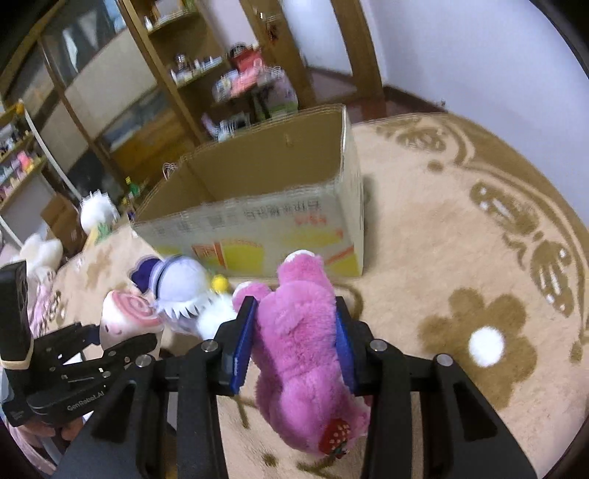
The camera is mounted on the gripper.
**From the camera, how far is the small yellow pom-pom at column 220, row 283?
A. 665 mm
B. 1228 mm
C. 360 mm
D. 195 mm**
D

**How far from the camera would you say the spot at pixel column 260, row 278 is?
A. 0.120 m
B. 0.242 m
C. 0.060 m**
B

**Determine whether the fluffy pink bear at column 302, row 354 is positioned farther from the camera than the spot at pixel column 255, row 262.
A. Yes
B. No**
B

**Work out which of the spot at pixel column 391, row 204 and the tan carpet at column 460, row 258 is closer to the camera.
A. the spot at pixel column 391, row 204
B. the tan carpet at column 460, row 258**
B

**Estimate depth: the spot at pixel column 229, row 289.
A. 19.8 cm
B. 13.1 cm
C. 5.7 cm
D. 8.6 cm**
A

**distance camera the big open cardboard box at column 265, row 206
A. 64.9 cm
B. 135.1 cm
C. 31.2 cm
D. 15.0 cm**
D

